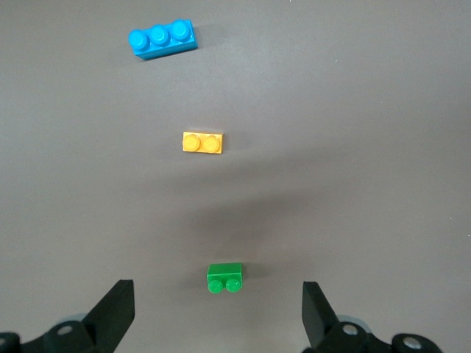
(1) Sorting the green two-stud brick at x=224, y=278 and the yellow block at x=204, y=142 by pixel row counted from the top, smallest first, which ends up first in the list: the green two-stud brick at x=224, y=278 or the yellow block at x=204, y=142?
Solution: the yellow block
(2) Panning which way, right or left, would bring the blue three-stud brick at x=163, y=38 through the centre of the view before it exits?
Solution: left
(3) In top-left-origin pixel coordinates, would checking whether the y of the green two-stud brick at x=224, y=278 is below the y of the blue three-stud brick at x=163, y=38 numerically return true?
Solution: no
